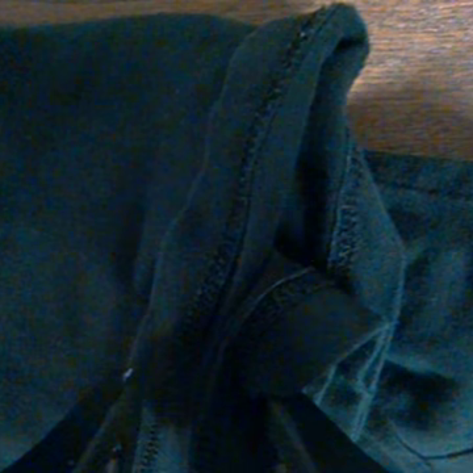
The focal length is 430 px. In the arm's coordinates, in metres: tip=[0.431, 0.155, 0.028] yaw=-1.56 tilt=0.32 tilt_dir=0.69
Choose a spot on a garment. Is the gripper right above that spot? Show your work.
Garment: pixel (111, 255)
Spot straight below the gripper: (195, 391)
Error right in the picture ≈ -0.022 m
Error up in the picture ≈ 0.028 m
Picture right, in the arm's axes = (cos(yaw), sin(yaw)) = (cos(-1.56), sin(-1.56)) = (0.011, -1.000)
Picture up, in the arm's axes = (-sin(yaw), cos(yaw)) = (1.000, 0.011)
Move = error right × picture right + error up × picture up = -0.022 × (0.011, -1.000) + 0.028 × (1.000, 0.011) = (0.028, 0.022) m
Target = tip + move = (0.431, 0.155) + (0.028, 0.022) = (0.459, 0.177) m
Length of the move = √(0.028² + 0.022²) = 0.036 m
Lined up (within 0.02 m)? 0.036 ≥ 0.02, so no
